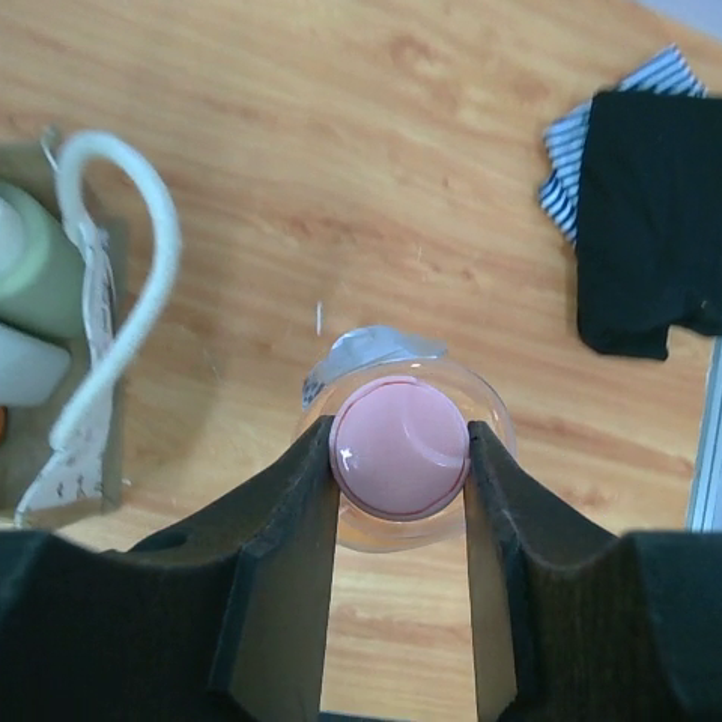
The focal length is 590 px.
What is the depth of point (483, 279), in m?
0.521
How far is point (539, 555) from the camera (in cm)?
6.6
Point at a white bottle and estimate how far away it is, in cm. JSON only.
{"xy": [5, 367], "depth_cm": 32.5}
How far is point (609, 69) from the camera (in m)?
0.582
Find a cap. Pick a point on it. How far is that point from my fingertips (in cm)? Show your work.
Where the fingertips would meet: pixel (404, 434), depth ≈ 14.9 cm
Cap: pixel (399, 432), depth ≈ 13.0 cm
Ahead = object depth - fingertip depth = 13.0 - 14.9 = -1.9 cm
Right of the fingertips ≈ 0.0 cm
Down from the fingertips ≈ -0.3 cm
Straight-line distance = √(ahead² + right² + down²) = √((-1.9)² + 0.0² + (-0.3)²) = 1.9 cm
